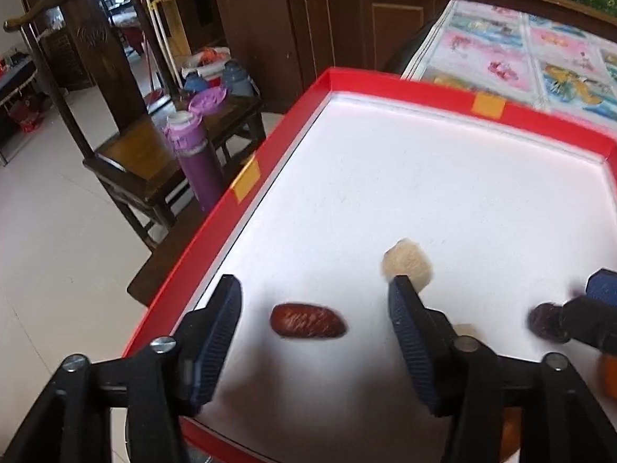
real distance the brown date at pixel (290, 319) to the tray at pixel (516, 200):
156 mm.
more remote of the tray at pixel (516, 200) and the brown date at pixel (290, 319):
The tray.
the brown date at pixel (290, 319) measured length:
31 mm.
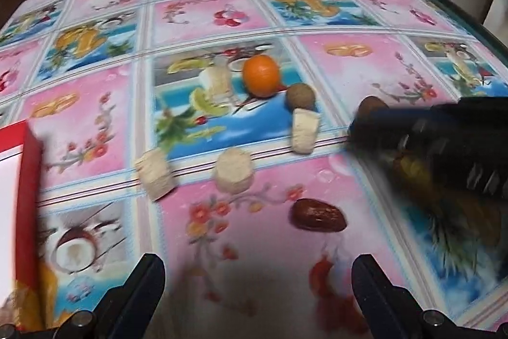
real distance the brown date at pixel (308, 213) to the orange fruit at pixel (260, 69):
108 mm.
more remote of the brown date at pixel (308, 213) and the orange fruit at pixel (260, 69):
The orange fruit.
